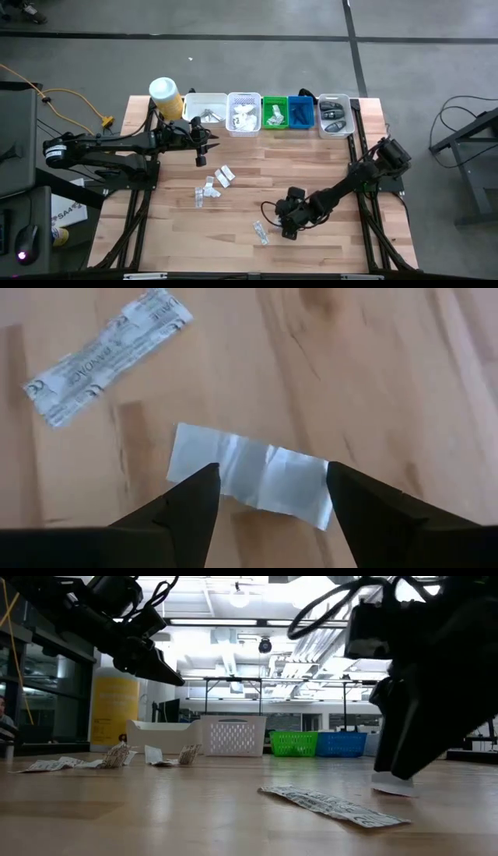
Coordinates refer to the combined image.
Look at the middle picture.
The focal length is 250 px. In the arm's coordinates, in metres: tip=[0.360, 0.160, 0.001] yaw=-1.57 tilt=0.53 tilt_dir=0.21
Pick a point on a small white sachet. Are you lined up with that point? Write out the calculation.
Small white sachet: pixel (249, 474)
Spot straight below the gripper: (279, 471)
Gap right in the picture ≈ -0.014 m
Gap up in the picture ≈ -0.002 m
Picture right, in the arm's axes = (cos(yaw), sin(yaw)) = (cos(-1.57), sin(-1.57)) = (0.001, -1.000)
Picture up, in the arm's axes = (-sin(yaw), cos(yaw)) = (1.000, 0.001)
Move = gap right * picture right + gap up * picture up = -0.014 * (0.001, -1.000) + (-0.002) * (1.000, 0.001) = (-0.002, 0.014) m
Goal = tip + move = (0.360, 0.160) + (-0.002, 0.014) = (0.358, 0.174) m
Distance to move = sqrt((-0.002)^2 + 0.014^2) = 0.014 m
Lined up (within 0.02 m)? 0.014 < 0.02, so yes
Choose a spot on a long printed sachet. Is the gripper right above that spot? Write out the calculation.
Long printed sachet: pixel (105, 358)
Spot straight below the gripper: (279, 471)
Gap right in the picture ≈ -0.088 m
Gap up in the picture ≈ 0.056 m
Picture right, in the arm's axes = (cos(yaw), sin(yaw)) = (cos(-1.57), sin(-1.57)) = (0.001, -1.000)
Picture up, in the arm's axes = (-sin(yaw), cos(yaw)) = (1.000, 0.001)
Move = gap right * picture right + gap up * picture up = -0.088 * (0.001, -1.000) + 0.056 * (1.000, 0.001) = (0.056, 0.088) m
Goal = tip + move = (0.360, 0.160) + (0.056, 0.088) = (0.416, 0.248) m
Distance to move = sqrt(0.056^2 + 0.088^2) = 0.104 m
Lined up (within 0.02 m)? 0.104 >= 0.02, so no
